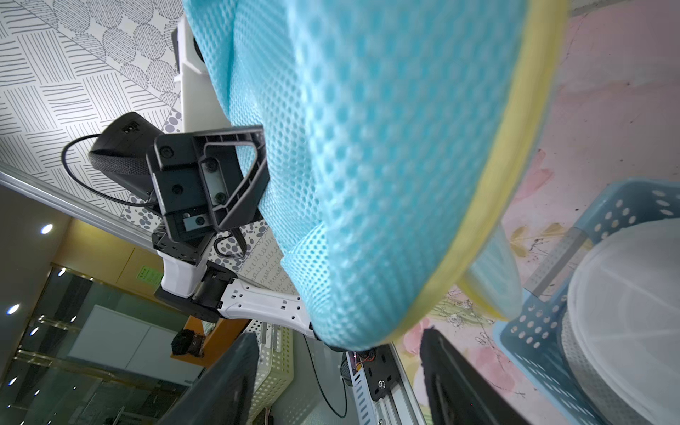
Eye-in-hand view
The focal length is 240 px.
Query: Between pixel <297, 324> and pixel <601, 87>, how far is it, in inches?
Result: 25 in
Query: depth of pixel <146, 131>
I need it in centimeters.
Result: 21 cm
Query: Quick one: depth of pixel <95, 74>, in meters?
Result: 0.51 m
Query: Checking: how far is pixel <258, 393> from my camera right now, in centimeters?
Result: 65 cm
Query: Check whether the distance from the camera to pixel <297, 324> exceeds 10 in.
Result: yes
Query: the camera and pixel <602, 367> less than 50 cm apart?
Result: yes
